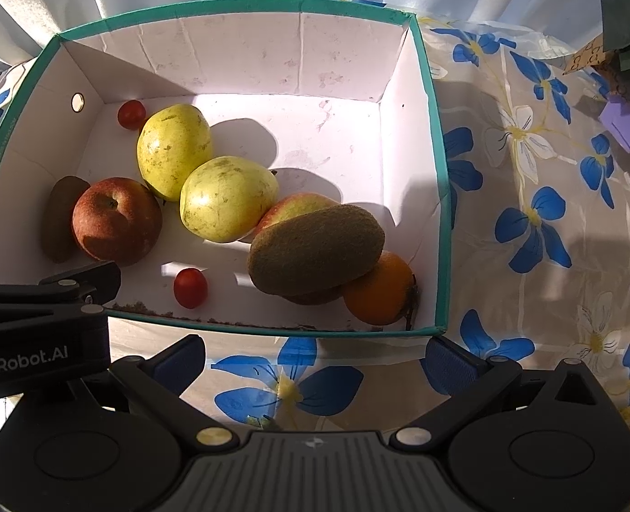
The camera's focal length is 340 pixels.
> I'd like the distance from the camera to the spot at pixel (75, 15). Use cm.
about 25.0 cm
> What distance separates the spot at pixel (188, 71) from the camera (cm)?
about 24.2 cm
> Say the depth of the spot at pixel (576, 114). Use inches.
about 12.0 in
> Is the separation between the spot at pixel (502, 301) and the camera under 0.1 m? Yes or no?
no
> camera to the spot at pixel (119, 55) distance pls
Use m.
about 0.207 m
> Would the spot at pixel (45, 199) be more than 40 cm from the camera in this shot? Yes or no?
no
